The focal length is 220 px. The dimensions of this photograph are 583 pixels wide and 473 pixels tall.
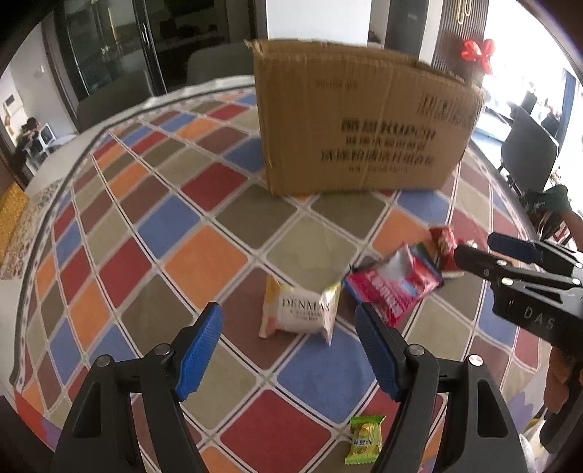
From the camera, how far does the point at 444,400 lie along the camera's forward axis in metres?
0.125

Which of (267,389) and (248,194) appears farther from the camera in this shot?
(248,194)

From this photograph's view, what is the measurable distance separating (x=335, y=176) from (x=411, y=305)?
5.57 inches

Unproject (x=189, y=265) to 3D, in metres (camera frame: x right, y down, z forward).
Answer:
(-0.096, 0.018, 0.202)

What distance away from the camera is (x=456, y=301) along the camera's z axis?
17.5 centimetres

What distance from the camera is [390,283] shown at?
16.1 cm

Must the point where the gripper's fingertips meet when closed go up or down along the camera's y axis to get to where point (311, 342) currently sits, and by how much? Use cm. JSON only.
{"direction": "down", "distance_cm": 4.1}

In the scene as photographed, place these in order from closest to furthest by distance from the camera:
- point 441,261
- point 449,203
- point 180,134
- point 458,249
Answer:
point 458,249 → point 441,261 → point 449,203 → point 180,134

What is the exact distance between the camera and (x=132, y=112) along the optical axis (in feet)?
1.478

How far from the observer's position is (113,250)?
0.211 metres

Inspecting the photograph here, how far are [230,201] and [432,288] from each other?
0.730 feet

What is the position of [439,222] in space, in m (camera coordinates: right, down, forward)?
(0.180, -0.030, 0.223)

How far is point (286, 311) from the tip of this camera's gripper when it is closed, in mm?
27

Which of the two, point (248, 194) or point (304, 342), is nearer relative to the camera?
point (304, 342)

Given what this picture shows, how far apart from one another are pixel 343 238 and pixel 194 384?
0.594 ft

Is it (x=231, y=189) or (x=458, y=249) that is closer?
(x=458, y=249)

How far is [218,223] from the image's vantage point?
226 millimetres

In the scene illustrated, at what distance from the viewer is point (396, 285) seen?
0.160m

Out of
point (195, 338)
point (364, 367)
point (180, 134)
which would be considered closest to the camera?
point (195, 338)

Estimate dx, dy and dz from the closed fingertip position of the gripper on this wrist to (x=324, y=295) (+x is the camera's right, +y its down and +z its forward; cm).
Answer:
(2.6, 0.0, 2.7)

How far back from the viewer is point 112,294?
7.25 inches

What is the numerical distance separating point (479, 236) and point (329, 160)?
0.729 feet

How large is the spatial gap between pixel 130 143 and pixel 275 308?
17.62 inches

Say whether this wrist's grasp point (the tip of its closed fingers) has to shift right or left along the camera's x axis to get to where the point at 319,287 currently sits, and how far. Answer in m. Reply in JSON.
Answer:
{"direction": "right", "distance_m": 0.027}

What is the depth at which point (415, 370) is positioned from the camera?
0.198 ft

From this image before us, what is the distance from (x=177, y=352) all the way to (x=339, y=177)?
0.676 ft

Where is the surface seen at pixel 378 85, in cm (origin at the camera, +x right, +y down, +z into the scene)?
(6.9, -12.4, 12.8)
